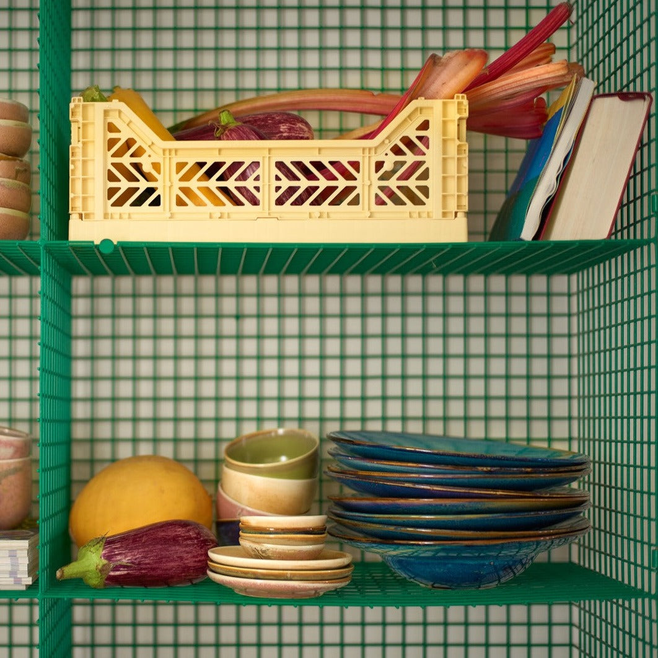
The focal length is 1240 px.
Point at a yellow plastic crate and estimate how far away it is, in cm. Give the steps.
Pixel: (273, 186)
Opposite edges: (72, 183), (467, 179)
Size in the image = √((467 − 72)² + (183 − 179)²) = 395 px
Physical size ≈ 40.9 cm
Distance from the camera = focal length × physical size ÷ size in the image = 1240 × 40.9 ÷ 395 = 128.4 cm
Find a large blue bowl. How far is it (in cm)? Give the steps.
Pixel: (458, 556)
Opposite edges: (331, 535), (588, 531)
Size in the image = √((588 − 331)² + (535 − 531)²) = 257 px
Physical size ≈ 26.0 cm
Distance from the camera = focal length × physical size ÷ size in the image = 1240 × 26.0 ÷ 257 = 125.4 cm
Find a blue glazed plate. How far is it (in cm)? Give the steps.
Pixel: (463, 519)
Opposite edges: (331, 517), (590, 505)
Size in the image = √((590 − 331)² + (517 − 505)²) = 259 px
Physical size ≈ 25.9 cm
Distance from the camera = focal length × physical size ÷ size in the image = 1240 × 25.9 ÷ 259 = 124.0 cm
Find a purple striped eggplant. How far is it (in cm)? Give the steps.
Pixel: (144, 556)
Opposite edges: (57, 570), (216, 544)
Size in the image = √((216 − 57)² + (570 − 544)²) = 161 px
Physical size ≈ 16.4 cm
Distance from the camera = focal length × physical size ÷ size in the image = 1240 × 16.4 ÷ 161 = 126.3 cm
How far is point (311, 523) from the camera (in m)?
1.221
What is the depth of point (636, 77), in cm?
132.9
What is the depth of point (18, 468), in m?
1.305
